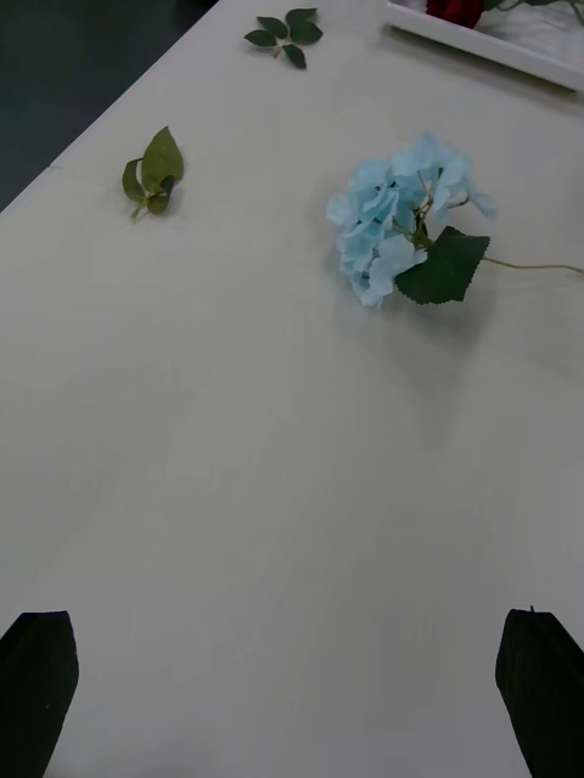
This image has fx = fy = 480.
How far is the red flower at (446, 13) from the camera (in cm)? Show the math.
Physical span ≈ 7.9 cm
Endpoints: (428, 13), (481, 13)
Span in the image = 481 - 428 = 53 px
Depth = focal length · physical span / span in the image = 480 · 7.9 / 53 = 71.5 cm
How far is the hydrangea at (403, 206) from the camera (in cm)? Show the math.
Physical span ≈ 14.3 cm
Endpoints: (341, 255), (467, 158)
Span in the image = √((467 - 341)² + (255 - 158)²) = 159 px
Depth = focal length · physical span / span in the image = 480 · 14.3 / 159 = 43.2 cm
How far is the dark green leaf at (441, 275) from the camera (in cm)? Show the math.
Physical span ≈ 7.6 cm
Endpoints: (415, 302), (481, 237)
Span in the image = √((481 - 415)² + (302 - 237)²) = 93 px
Depth = focal length · physical span / span in the image = 480 · 7.6 / 93 = 39.2 cm
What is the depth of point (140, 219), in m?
0.48
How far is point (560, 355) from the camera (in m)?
0.47
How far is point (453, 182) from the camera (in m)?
0.41
